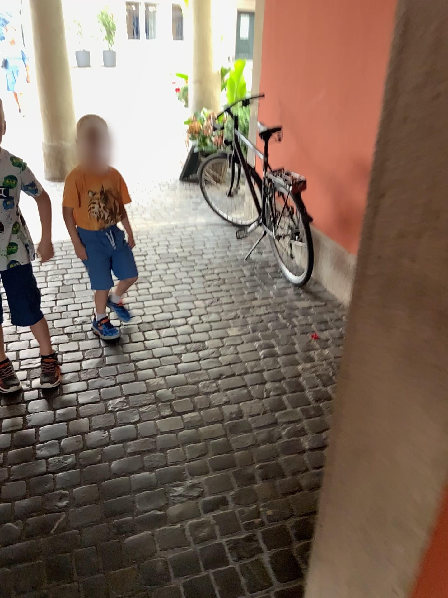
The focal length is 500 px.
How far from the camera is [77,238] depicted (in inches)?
98.3

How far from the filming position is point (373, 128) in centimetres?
268

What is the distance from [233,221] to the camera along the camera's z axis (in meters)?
4.37

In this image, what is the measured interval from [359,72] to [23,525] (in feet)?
8.87

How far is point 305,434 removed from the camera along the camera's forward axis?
6.95 ft

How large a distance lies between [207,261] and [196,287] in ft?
1.43

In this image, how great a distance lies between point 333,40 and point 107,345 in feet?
7.28

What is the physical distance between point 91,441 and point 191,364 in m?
0.69

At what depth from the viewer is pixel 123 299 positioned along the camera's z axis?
9.77ft

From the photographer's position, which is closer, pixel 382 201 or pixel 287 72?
pixel 382 201

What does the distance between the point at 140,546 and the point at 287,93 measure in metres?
3.11

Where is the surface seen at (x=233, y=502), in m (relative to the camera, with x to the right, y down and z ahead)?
(0.04, 0.76, 1.79)

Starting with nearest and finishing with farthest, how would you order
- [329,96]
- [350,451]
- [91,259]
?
[350,451]
[91,259]
[329,96]

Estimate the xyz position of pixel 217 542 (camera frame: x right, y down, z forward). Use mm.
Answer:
(-20, 825, 1639)

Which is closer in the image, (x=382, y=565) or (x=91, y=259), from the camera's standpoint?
(x=382, y=565)

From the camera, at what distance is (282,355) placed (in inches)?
104

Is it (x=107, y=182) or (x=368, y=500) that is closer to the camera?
(x=368, y=500)

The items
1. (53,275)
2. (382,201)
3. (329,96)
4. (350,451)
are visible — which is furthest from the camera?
(53,275)

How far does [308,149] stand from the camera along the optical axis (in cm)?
340

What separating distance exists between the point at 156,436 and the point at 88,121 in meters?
1.41

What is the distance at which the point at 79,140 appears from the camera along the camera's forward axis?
223 centimetres

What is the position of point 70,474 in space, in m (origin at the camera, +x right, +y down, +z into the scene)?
(-0.58, 0.68, 1.87)

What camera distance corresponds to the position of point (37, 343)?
240 cm
